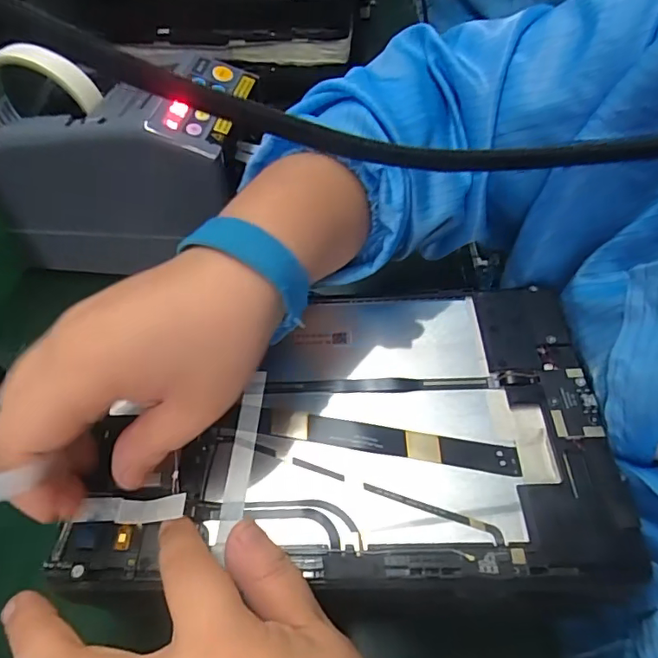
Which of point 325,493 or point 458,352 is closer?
point 325,493

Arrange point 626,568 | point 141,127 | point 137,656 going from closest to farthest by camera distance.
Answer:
point 137,656 < point 626,568 < point 141,127

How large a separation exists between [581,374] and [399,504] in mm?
108

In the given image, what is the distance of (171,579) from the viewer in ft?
0.545

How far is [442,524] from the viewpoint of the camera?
0.201 metres

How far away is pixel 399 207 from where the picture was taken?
9.57 inches

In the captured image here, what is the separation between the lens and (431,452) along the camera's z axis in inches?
8.69

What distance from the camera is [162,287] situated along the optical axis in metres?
0.186

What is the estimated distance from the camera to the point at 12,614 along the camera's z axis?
0.162 m

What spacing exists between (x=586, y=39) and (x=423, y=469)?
0.204 meters

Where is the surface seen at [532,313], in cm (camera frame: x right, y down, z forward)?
(10.7, -0.8, 26.1)

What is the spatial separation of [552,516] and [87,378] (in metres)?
0.183

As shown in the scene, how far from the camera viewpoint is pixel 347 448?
224 millimetres

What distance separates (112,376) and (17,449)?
3.5cm

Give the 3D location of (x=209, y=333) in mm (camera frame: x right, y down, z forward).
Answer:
(-44, 2, 182)

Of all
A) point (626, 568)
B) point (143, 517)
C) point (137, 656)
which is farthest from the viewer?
point (143, 517)

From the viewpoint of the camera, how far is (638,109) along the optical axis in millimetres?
205

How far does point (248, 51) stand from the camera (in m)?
0.458

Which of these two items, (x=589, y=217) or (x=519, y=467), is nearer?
(x=519, y=467)

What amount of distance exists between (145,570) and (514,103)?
0.885 ft

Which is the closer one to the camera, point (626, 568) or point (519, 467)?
point (626, 568)

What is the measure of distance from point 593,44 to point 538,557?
218 mm

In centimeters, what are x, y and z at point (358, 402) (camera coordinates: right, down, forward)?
(1.4, 3.5, 23.9)
